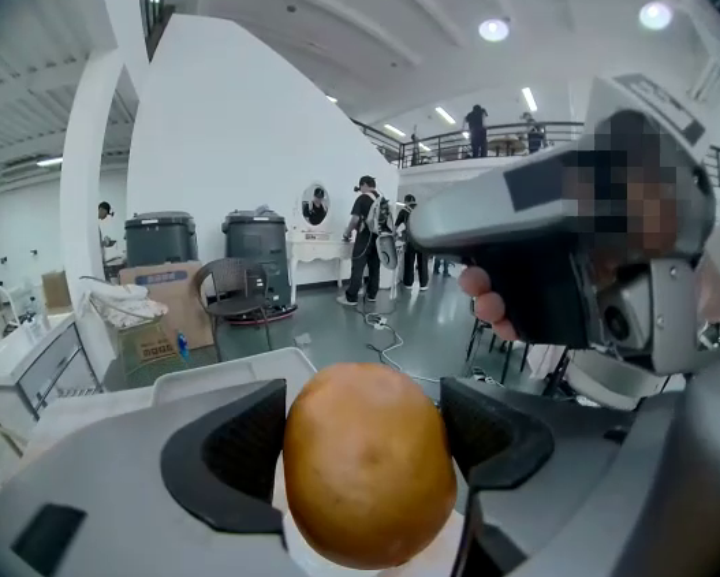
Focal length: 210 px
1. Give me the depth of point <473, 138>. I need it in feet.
~12.8 feet
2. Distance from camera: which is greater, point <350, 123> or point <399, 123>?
Point <399, 123>
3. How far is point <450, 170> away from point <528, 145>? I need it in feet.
~6.4 feet
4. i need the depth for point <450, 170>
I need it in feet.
~13.9 feet
